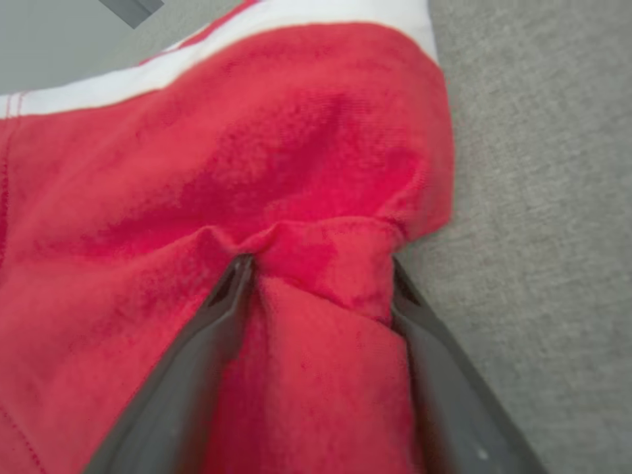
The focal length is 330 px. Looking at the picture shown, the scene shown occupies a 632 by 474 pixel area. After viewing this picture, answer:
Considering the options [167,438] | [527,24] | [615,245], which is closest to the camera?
[167,438]

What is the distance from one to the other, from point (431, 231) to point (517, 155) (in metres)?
0.030

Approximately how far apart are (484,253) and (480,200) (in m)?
0.014

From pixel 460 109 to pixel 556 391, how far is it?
0.252ft

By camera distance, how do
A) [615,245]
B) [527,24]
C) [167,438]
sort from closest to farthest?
[167,438] < [615,245] < [527,24]

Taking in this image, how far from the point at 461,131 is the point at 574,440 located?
80 millimetres

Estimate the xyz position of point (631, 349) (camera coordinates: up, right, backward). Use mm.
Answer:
(-24, 67, -69)

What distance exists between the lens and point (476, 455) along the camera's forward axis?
2.19 inches

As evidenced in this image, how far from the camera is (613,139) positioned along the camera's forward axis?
8.0 cm

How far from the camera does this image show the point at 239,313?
0.275 feet

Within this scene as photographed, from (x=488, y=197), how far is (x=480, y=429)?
0.056m

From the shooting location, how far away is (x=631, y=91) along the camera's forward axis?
0.081m

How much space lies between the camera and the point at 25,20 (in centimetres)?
46.6

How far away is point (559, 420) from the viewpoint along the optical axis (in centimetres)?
7.1

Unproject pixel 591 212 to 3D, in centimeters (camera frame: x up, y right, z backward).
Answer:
(0.6, 6.5, -7.8)

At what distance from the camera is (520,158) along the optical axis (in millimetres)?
88

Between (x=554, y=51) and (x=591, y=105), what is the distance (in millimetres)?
20

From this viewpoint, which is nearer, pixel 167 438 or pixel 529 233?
pixel 167 438

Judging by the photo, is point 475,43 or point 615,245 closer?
point 615,245

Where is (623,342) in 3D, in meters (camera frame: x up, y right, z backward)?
(-0.023, 0.066, -0.070)

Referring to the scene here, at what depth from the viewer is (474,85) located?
0.098 m

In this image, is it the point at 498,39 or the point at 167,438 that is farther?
the point at 498,39

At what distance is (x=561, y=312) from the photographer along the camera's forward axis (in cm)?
7.6
